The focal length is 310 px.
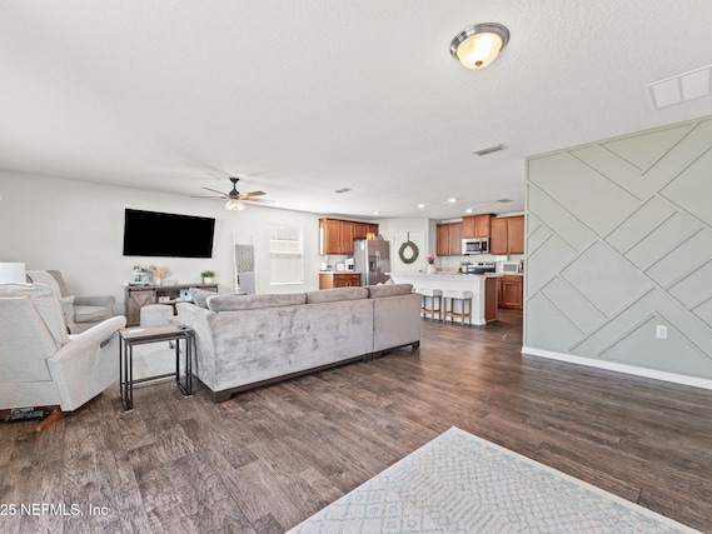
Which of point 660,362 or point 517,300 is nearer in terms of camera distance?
point 660,362

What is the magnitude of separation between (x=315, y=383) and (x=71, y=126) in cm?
353

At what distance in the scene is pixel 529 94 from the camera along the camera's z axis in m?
2.41

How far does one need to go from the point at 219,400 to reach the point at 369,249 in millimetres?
6348

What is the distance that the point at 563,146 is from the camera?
3497 millimetres

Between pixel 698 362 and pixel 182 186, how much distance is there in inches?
288

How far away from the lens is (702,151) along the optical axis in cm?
274

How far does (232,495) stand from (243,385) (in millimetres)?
1270

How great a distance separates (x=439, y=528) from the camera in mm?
1328

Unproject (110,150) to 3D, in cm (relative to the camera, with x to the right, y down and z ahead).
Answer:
(-294, -141, 388)

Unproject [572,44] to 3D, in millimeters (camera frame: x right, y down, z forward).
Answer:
(1344, -1379, 1844)

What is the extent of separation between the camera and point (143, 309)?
4704 mm

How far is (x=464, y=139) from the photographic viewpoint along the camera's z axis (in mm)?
3346

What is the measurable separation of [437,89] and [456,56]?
440mm

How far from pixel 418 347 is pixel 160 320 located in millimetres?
3789

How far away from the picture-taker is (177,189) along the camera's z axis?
5.82 m

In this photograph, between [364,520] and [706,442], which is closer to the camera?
[364,520]

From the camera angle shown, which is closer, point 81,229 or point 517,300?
point 81,229

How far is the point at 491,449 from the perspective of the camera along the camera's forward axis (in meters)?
1.87

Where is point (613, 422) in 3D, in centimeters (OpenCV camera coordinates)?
(191, 114, 218)

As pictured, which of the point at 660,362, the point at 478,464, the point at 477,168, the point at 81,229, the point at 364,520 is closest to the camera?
the point at 364,520

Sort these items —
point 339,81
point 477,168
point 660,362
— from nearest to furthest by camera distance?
1. point 339,81
2. point 660,362
3. point 477,168

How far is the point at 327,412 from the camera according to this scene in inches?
96.0
